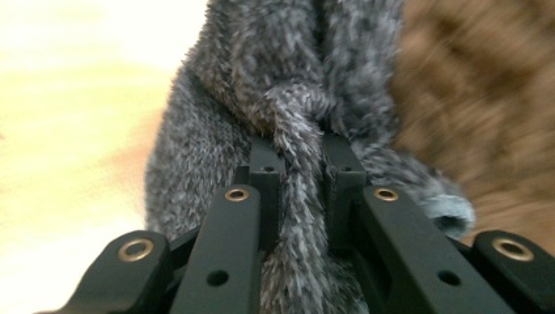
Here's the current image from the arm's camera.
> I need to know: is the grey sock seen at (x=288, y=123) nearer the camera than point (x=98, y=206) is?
Yes
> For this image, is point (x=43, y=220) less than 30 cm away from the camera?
Yes
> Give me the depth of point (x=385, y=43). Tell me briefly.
9.5 cm, roughly.
